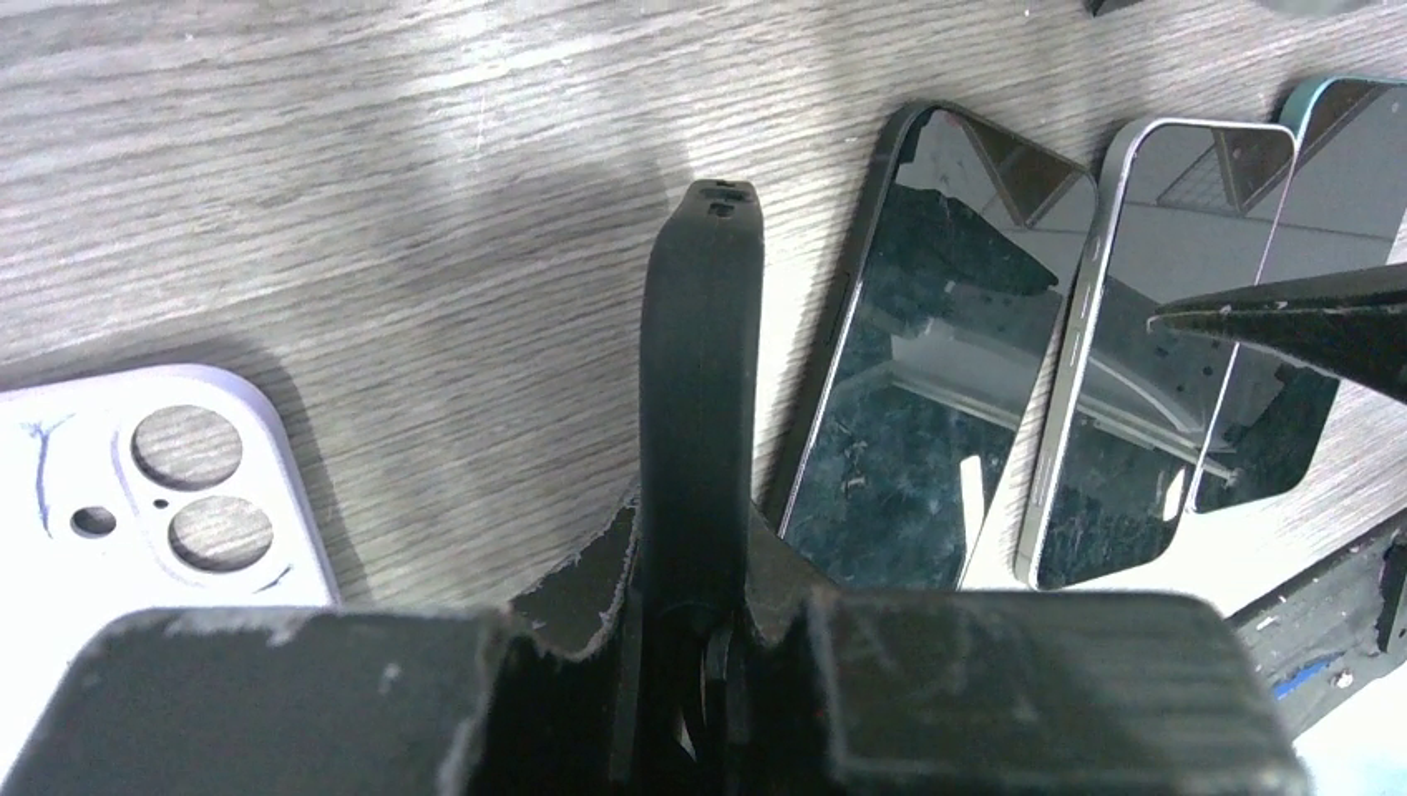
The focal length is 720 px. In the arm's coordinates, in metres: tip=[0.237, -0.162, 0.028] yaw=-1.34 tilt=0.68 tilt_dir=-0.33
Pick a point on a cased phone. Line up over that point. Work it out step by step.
Cased phone: pixel (1193, 178)
Where the gripper would land: (656, 456)
Offset right in the image ≈ 0.156 m
Offset up in the image ≈ 0.063 m
Image right, in the arm's axes = (cos(yaw), sin(yaw)) = (cos(-1.34), sin(-1.34)) = (0.229, -0.973)
Image up, in the arm's axes = (-sin(yaw), cos(yaw)) = (0.973, 0.229)
Move = offset right · image right + offset up · image up = 0.156 · (0.229, -0.973) + 0.063 · (0.973, 0.229) = (0.097, -0.137) m
New position = tip + move = (0.237, -0.162) + (0.097, -0.137) = (0.334, -0.299) m
Distance to move = √(0.097² + (-0.137)²) = 0.168 m
Already lined up (within 0.02 m)? 0.168 ≥ 0.02, so no
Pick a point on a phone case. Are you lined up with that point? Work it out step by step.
Phone case: pixel (80, 579)
Where the gripper would land: (656, 456)
Offset right in the image ≈ -0.107 m
Offset up in the image ≈ -0.005 m
Image right, in the arm's axes = (cos(yaw), sin(yaw)) = (cos(-1.34), sin(-1.34)) = (0.229, -0.973)
Image up, in the arm's axes = (-sin(yaw), cos(yaw)) = (0.973, 0.229)
Move = offset right · image right + offset up · image up = -0.107 · (0.229, -0.973) + (-0.005) · (0.973, 0.229) = (-0.029, 0.103) m
New position = tip + move = (0.237, -0.162) + (-0.029, 0.103) = (0.208, -0.059) m
Distance to move = √((-0.029)² + 0.103²) = 0.107 m
Lined up (within 0.02 m)? 0.107 ≥ 0.02, so no
